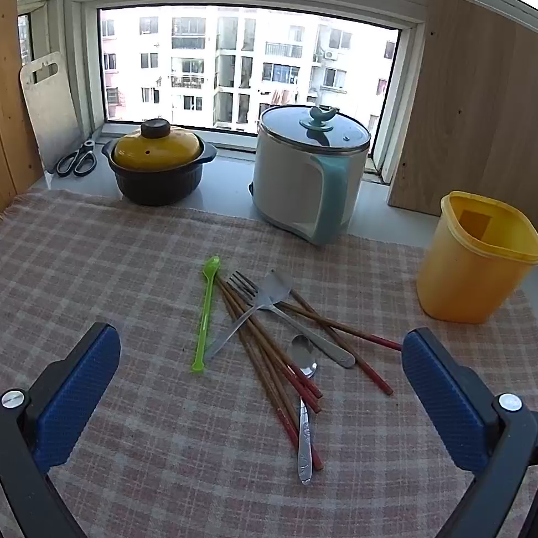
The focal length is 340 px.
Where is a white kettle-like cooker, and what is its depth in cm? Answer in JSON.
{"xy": [308, 172], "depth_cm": 43.9}
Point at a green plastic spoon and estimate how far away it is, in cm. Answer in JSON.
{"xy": [205, 314], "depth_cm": 37.9}
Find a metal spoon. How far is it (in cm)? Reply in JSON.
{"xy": [305, 446], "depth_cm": 26.8}
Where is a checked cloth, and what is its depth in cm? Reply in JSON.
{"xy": [46, 280], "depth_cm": 39.5}
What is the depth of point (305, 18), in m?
0.552
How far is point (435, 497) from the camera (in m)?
0.220
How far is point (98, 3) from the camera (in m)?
0.538
